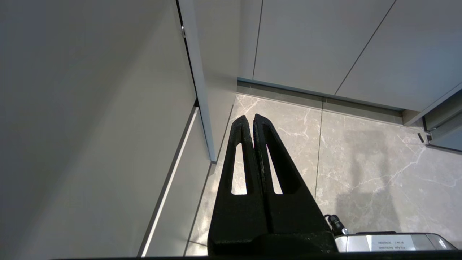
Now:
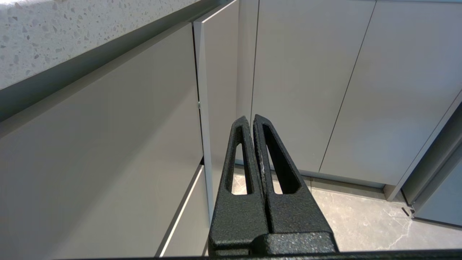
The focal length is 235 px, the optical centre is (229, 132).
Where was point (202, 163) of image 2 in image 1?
[196, 105]
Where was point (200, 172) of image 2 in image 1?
[195, 115]
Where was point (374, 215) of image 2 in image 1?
[386, 141]
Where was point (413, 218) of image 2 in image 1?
[427, 144]
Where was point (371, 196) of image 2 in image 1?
[388, 120]
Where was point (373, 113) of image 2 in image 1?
[428, 25]
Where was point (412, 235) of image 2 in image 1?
[421, 162]
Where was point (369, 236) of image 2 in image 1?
[377, 163]
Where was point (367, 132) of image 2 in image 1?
[410, 50]
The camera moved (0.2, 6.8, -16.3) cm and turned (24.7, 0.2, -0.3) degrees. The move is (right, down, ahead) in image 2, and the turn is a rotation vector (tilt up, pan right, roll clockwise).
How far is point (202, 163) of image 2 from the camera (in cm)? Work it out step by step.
Same point in image 1: (196, 105)
Lens distortion: small
With the camera's turn undone = (196, 105) rotated by (-24.7, -0.2, 0.3) degrees = (194, 209)
Shift in y = 209 - 163 = 46 px
Pixels from centre = 209 - 132 = 77 px
Depth = (focal length * move down - pixels from centre * move ahead) / shift = (235 * 6.8 - 77 * (-16.3)) / 46 = (1598 - (-1255.1)) / 46 = 2853.1 / 46 = 62.0 cm
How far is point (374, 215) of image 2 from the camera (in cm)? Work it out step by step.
Same point in image 1: (386, 141)
Lens distortion: small
With the camera's turn undone = (386, 141) rotated by (-24.7, -0.2, 0.3) degrees = (403, 252)
Shift in y = 252 - 215 = 37 px
Pixels from centre = 252 - 132 = 120 px
Depth = (focal length * move down - pixels from centre * move ahead) / shift = (235 * 6.8 - 120 * (-16.3)) / 37 = (1598 - (-1956)) / 37 = 3554 / 37 = 96.1 cm
